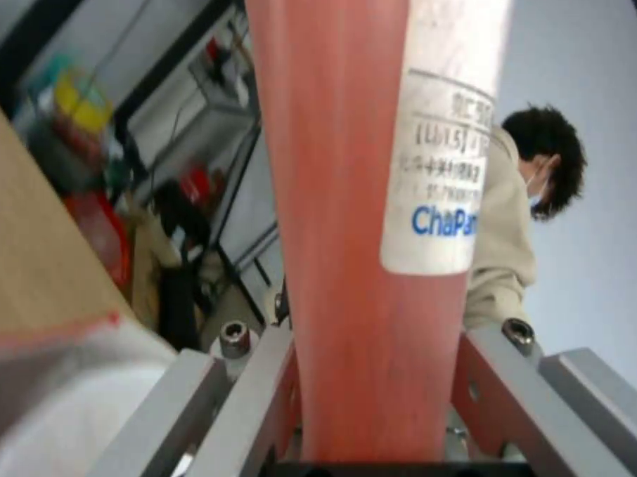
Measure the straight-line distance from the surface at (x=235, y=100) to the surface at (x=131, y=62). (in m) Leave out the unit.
0.84
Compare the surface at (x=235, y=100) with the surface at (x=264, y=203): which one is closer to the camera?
surface at (x=235, y=100)
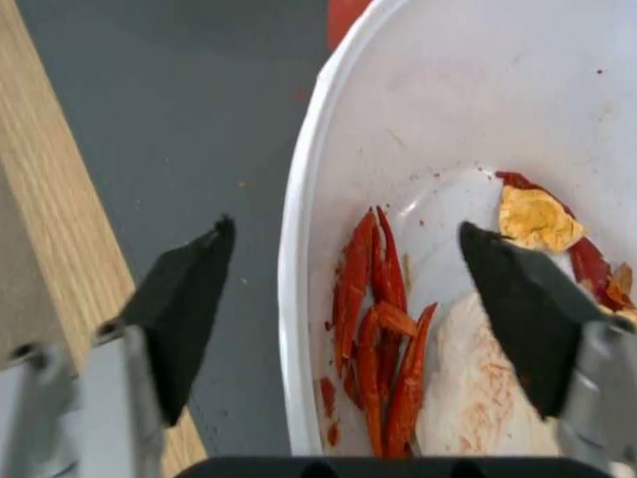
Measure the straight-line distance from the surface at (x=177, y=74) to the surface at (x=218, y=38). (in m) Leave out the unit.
0.04
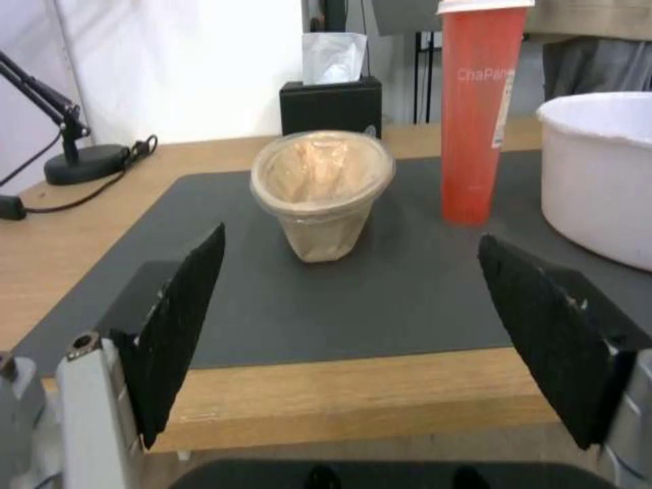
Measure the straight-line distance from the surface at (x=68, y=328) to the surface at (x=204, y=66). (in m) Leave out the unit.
0.60
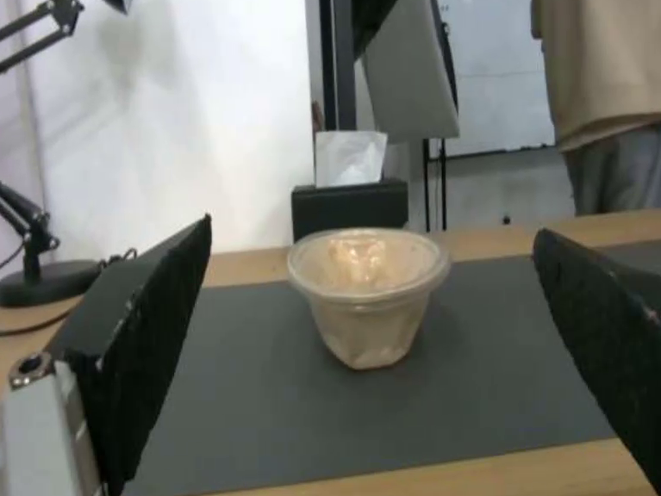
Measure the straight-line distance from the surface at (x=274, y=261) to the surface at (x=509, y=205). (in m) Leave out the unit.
2.69
